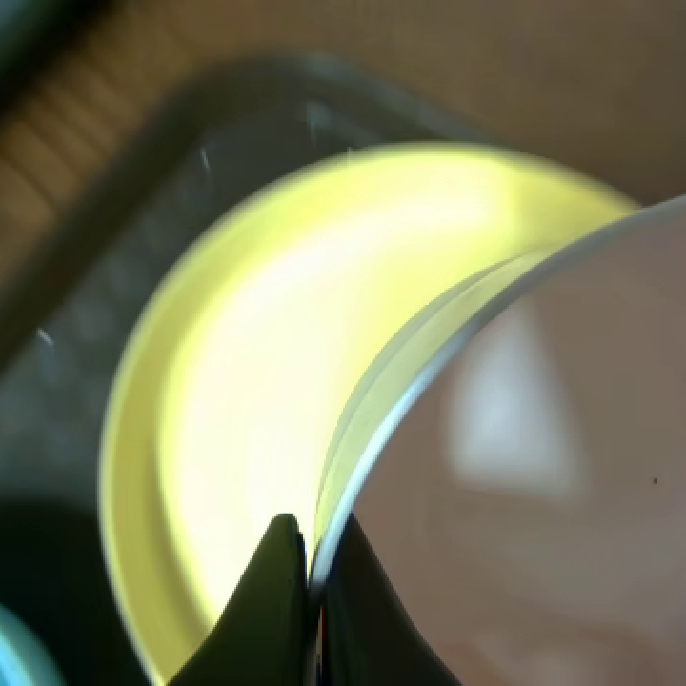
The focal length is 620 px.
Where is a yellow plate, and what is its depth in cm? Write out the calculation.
Position in the image: (317, 267)
Edges: (107, 555), (486, 148)
Size in pixels = √((486 - 107)² + (555 - 148)²) = 556 px
Actual size ≈ 15.9 cm
Distance from the camera = focal length · actual size / size in pixels = 620 · 15.9 / 556 = 17.7 cm
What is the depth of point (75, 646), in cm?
16.8
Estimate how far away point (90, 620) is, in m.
0.170
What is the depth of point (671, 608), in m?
0.118
